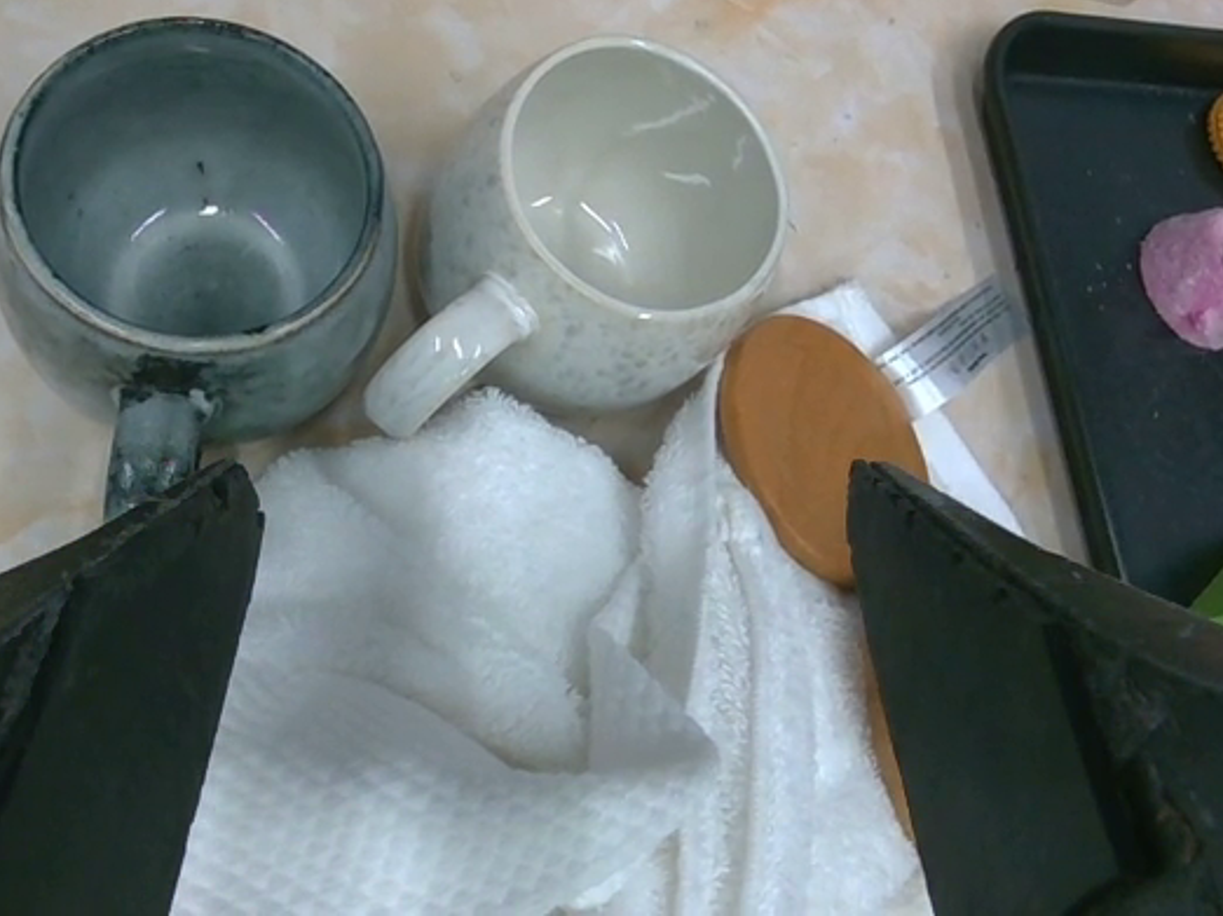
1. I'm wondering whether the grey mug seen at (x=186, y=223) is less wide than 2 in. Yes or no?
no
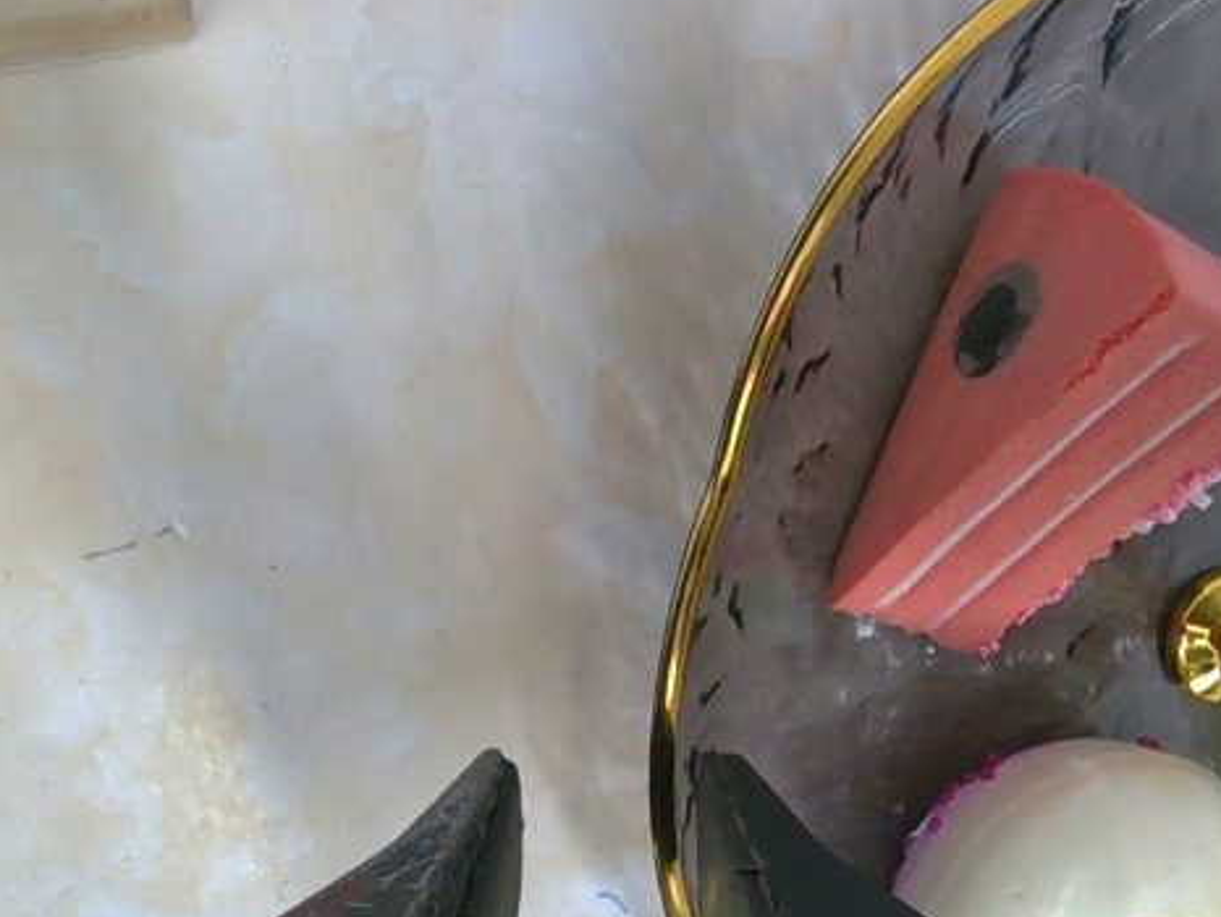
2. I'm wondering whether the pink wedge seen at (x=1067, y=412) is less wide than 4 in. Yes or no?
yes
